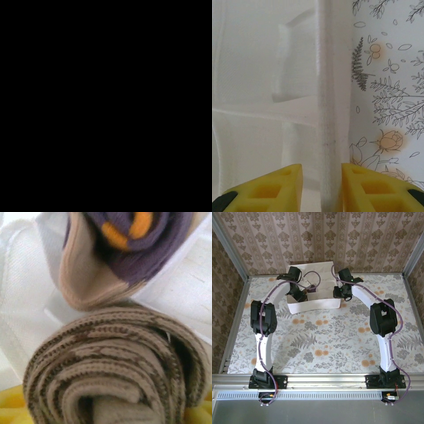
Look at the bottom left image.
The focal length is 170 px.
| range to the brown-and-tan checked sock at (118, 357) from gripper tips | 0.045 meters |
